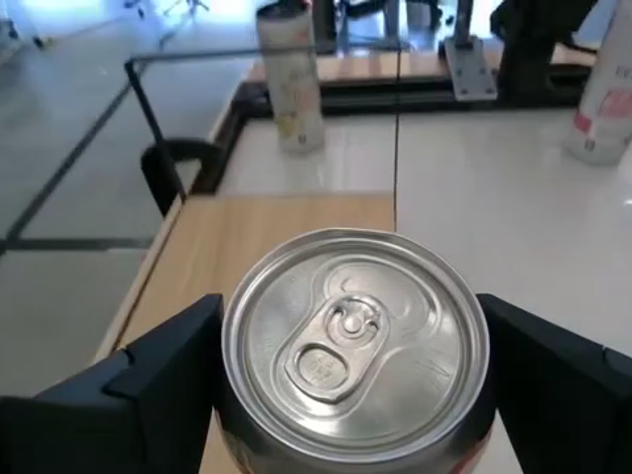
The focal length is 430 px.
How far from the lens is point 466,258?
0.38 meters

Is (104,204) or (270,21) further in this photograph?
(104,204)

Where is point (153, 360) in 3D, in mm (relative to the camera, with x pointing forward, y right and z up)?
(70, -27, -20)

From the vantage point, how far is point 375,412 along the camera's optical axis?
0.08 m

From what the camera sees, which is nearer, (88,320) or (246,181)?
(246,181)

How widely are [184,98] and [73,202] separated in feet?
2.98

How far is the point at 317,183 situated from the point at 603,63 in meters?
0.29

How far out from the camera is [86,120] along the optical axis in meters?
2.45

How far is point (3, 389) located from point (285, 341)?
1491 millimetres

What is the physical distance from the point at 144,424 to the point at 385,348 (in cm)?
4.7

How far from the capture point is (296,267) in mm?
101

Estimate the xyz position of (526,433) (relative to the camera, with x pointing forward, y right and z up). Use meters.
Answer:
(0.084, 0.042, -0.039)

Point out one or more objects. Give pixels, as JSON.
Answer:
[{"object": "board", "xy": [269, 244]}]

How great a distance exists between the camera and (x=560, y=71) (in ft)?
1.72

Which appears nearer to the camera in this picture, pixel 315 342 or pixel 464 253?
pixel 315 342

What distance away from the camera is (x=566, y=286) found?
1.139 ft

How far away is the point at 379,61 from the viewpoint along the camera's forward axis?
0.65 metres

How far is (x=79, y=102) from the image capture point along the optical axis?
2649 mm
